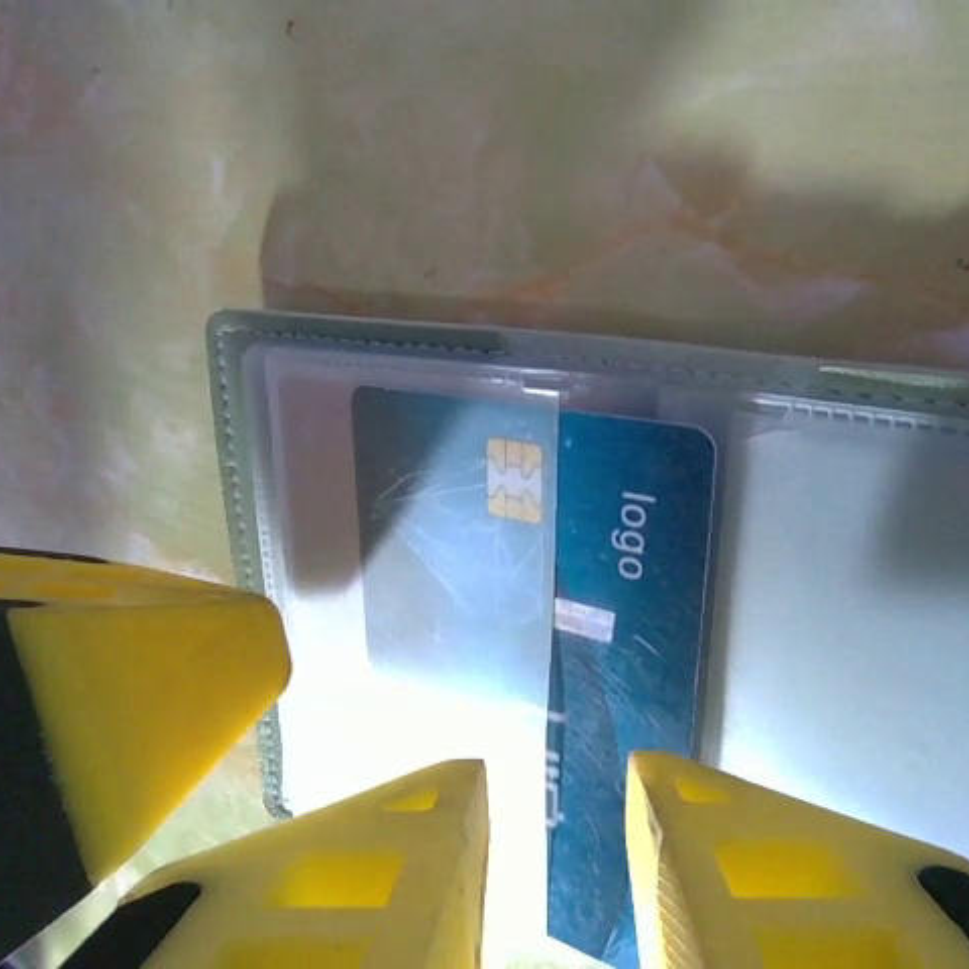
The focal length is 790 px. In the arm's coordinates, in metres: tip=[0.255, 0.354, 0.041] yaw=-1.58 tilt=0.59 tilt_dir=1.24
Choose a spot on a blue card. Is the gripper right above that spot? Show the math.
Blue card: pixel (634, 606)
Where the gripper would land: (624, 724)
Offset right in the image ≈ 0.002 m
Offset up in the image ≈ 0.018 m
Image right, in the arm's axes = (cos(yaw), sin(yaw)) = (cos(-1.58), sin(-1.58)) = (-0.009, -1.000)
Image up, in the arm's axes = (-sin(yaw), cos(yaw)) = (1.000, -0.009)
Move = offset right × image right + offset up × image up = 0.002 × (-0.009, -1.000) + 0.018 × (1.000, -0.009) = (0.018, -0.002) m
Target = tip + move = (0.255, 0.354) + (0.018, -0.002) = (0.273, 0.352) m
Length of the move = √(0.018² + (-0.002)²) = 0.018 m
Lined up (within 0.02 m)? 0.018 < 0.02, so yes
